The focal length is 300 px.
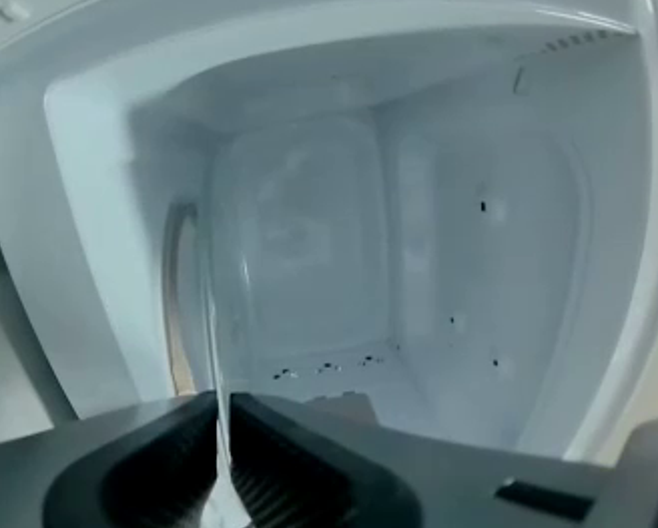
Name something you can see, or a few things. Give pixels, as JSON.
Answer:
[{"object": "clear turntable plate", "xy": [191, 310]}]

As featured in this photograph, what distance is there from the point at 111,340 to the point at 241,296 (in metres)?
0.206

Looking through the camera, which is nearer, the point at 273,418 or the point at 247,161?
the point at 273,418

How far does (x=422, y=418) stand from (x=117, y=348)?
0.304 m

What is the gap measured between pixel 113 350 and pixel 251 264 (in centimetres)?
21.6

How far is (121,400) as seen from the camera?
78 millimetres

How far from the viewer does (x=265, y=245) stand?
0.288 metres

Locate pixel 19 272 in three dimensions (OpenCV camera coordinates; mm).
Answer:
(-79, 3, 52)

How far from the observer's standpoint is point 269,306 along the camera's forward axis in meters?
0.307

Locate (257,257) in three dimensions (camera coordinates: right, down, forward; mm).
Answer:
(-68, -6, 289)

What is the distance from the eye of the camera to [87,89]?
5.3cm

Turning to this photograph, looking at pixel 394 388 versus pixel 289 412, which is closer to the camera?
pixel 289 412

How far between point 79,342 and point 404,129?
288 millimetres

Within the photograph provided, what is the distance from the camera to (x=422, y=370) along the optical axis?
12.63 inches

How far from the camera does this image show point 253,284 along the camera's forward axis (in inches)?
11.56

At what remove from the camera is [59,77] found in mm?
43

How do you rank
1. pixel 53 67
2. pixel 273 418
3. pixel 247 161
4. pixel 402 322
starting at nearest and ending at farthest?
1. pixel 53 67
2. pixel 273 418
3. pixel 247 161
4. pixel 402 322

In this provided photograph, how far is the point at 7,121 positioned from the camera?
38 millimetres
